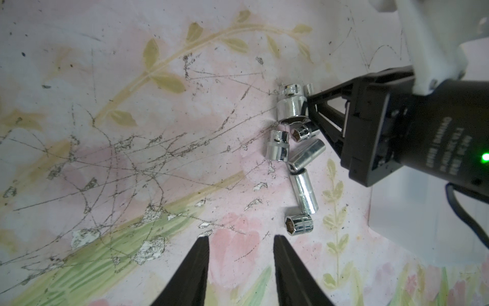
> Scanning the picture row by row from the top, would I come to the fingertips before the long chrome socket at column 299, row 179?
no
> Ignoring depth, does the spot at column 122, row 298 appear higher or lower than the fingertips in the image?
lower
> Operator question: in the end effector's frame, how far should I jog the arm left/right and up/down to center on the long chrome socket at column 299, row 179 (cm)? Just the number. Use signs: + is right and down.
6.4, 2.4
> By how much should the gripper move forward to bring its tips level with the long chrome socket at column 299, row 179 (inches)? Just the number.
3.6
